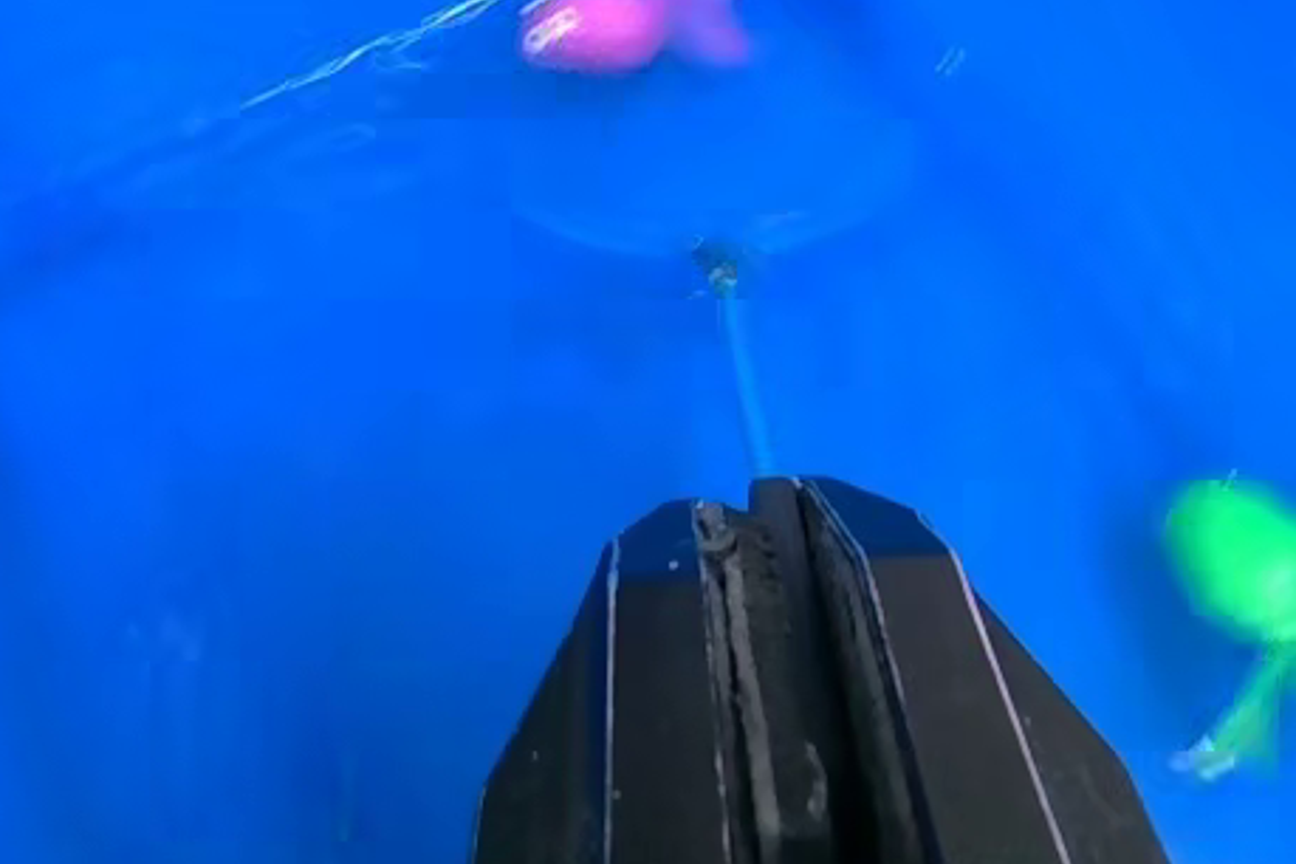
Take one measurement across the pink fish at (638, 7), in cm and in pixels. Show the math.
Real span ≈ 3.5 cm
Edges: (524, 16), (729, 0)
Apparent span = √((729 − 524)² + (16 − 0)²) = 206 px
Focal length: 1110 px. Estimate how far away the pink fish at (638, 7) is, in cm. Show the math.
Distance from the camera = focal length × real span / apparent span = 1110 × 3.5 / 206 = 18.9 cm
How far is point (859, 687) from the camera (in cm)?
6.7
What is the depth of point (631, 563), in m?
0.075
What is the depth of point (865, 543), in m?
0.075
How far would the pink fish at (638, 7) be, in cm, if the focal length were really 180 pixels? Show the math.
Distance from the camera = focal length × real span / apparent span = 180 × 3.5 / 206 = 3.1 cm
